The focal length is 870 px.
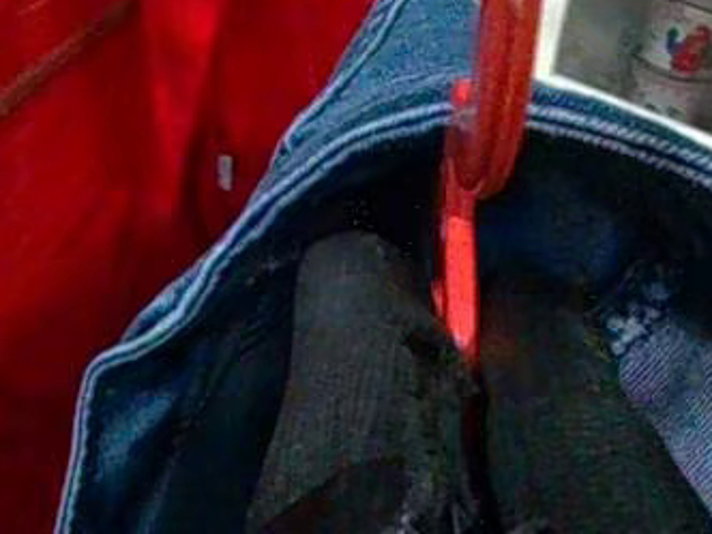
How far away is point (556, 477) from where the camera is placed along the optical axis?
6.2 centimetres

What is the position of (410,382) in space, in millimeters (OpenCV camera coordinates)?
(4, 9, 68)

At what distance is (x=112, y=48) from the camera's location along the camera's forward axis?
30.2cm

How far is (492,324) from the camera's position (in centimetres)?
8.1

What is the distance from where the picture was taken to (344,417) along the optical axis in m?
0.065

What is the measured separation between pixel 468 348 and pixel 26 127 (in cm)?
23.7

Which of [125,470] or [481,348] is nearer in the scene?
[481,348]

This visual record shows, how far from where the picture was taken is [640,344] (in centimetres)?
11.2

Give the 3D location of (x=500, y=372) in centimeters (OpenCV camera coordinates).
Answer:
(1.2, 0.9, 7.3)

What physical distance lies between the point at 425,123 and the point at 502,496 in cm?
4.2

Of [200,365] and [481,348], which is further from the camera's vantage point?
[200,365]

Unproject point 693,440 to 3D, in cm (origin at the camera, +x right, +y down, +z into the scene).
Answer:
(4.4, 2.2, 11.2)

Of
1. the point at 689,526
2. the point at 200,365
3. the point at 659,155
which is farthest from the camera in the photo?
the point at 200,365

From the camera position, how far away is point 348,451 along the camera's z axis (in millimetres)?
62

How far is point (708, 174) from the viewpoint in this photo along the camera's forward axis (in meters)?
0.082

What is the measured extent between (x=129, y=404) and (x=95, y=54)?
0.681 feet

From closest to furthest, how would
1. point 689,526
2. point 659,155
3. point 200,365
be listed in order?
point 689,526, point 659,155, point 200,365

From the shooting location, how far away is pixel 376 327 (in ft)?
0.238

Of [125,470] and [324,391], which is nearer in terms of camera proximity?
[324,391]

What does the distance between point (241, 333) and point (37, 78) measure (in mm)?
192

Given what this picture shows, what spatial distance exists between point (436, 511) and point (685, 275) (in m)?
0.056

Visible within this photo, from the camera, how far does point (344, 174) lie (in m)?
0.094

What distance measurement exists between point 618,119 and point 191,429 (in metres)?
0.075
